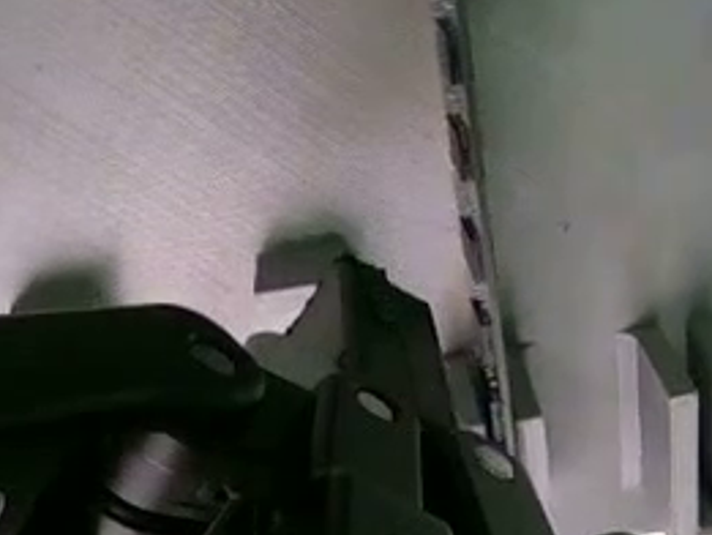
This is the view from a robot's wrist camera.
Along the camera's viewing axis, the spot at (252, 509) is 113 mm out.
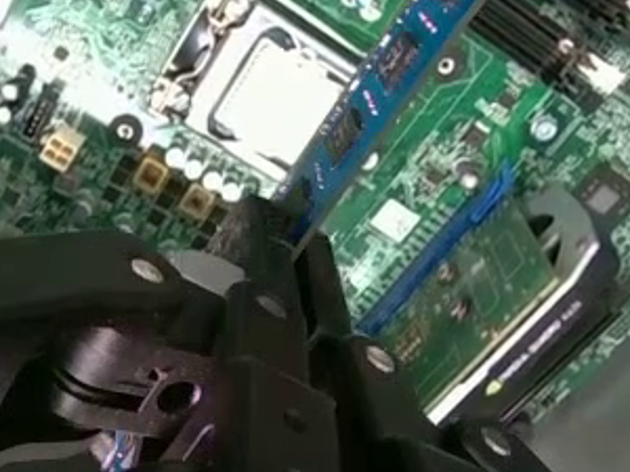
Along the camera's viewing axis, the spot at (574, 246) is 233 mm out.
